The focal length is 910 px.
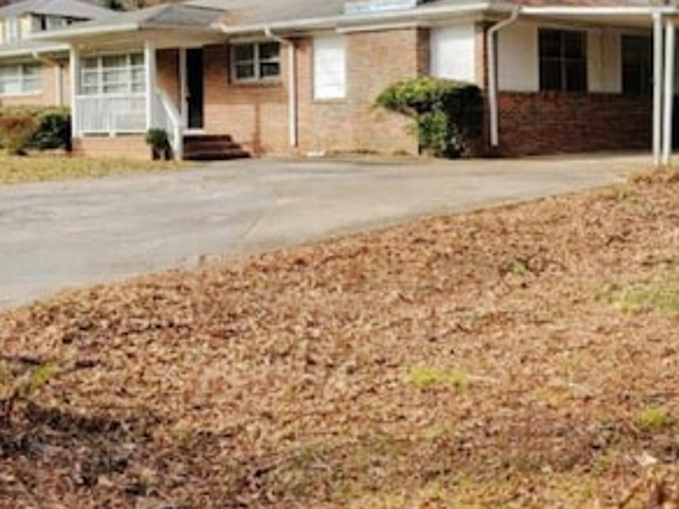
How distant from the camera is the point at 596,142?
60.7ft

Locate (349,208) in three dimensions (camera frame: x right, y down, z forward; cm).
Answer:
(13, -54, 1047)

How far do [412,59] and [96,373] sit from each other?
1320 cm

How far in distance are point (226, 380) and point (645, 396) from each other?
218 centimetres

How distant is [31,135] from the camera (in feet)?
75.9

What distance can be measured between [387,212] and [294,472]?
247 inches

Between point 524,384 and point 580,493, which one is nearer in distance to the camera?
point 580,493

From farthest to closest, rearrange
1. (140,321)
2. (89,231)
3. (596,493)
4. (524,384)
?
(89,231) → (140,321) → (524,384) → (596,493)

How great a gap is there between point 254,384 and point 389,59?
1349 centimetres

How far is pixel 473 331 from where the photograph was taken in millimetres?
6011

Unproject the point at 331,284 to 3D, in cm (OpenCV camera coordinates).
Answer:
(-5, 22, 712)

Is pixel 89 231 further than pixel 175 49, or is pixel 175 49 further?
pixel 175 49

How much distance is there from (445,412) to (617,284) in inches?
127

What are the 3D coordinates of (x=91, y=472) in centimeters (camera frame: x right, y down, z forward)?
(-94, 83, 380)

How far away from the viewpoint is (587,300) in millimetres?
6693

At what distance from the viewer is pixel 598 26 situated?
17.9 metres

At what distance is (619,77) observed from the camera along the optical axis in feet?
61.9

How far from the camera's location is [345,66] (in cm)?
1857

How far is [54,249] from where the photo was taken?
8765mm

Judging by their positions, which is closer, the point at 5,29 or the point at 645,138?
the point at 645,138

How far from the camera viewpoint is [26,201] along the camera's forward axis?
12.7 meters

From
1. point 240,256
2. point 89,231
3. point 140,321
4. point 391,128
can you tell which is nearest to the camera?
point 140,321

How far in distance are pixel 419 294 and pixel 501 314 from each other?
81cm
